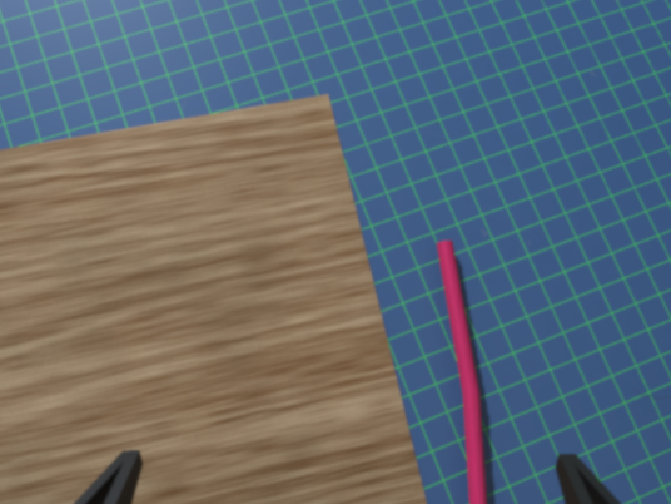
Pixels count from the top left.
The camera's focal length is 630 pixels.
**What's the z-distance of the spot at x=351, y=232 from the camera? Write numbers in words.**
Two hundred eighteen millimetres.

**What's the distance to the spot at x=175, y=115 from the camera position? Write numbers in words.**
Two hundred twenty-five millimetres.

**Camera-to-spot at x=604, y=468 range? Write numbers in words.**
Two hundred five millimetres.

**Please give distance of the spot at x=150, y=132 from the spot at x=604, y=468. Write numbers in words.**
One hundred ninety millimetres.

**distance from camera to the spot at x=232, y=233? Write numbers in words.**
Two hundred fifteen millimetres.

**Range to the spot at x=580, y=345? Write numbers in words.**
Two hundred fifteen millimetres.

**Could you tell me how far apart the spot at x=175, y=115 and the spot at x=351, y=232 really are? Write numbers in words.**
Seventy-four millimetres.

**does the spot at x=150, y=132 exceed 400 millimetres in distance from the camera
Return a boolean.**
False

